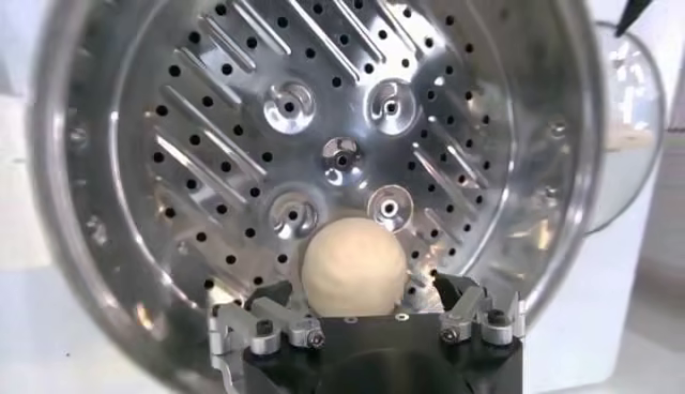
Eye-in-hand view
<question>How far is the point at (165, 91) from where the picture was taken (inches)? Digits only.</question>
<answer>8.1</answer>
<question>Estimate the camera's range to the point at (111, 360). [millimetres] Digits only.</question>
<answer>387</answer>
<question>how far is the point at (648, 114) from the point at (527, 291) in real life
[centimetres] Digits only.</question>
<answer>42.8</answer>
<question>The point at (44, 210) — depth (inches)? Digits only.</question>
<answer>6.2</answer>
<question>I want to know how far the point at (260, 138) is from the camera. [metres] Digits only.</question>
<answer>0.229</answer>
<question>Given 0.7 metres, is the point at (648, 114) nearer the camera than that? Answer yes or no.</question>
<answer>yes</answer>
